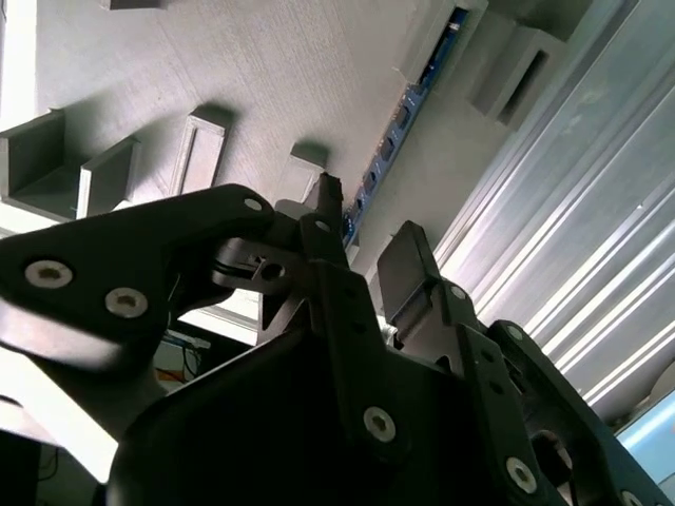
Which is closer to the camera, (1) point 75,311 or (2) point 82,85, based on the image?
(1) point 75,311

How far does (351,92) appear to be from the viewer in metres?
0.185

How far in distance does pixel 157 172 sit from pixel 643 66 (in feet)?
0.751

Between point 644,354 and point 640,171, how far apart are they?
0.135 meters

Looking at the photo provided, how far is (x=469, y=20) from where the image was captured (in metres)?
0.147

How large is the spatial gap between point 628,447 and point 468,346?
25.1cm

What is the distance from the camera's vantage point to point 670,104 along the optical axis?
0.190 metres

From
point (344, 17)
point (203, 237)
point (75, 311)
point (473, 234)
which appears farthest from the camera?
point (473, 234)

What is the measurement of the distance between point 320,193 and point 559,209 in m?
0.144

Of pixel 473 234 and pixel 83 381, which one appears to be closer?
pixel 83 381

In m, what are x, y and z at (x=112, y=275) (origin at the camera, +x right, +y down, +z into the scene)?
(-0.039, 0.005, 0.072)

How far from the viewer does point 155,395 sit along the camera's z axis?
0.068 metres

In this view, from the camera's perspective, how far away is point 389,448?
6.3 cm

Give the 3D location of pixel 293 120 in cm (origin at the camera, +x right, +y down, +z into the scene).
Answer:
(-1.9, -5.9, 19.1)

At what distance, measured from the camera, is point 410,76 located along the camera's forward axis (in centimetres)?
15.8

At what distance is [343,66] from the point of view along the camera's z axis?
17.9 centimetres

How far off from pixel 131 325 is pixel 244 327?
20.7 cm

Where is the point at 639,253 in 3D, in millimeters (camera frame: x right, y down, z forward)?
(170, 2, 231)

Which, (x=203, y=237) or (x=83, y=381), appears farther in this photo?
(x=203, y=237)

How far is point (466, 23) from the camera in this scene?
148 millimetres

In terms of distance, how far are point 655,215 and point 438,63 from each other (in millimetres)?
154

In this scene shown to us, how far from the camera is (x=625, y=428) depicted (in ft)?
0.869

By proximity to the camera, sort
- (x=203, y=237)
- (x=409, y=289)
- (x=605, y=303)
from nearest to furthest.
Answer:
(x=203, y=237)
(x=409, y=289)
(x=605, y=303)
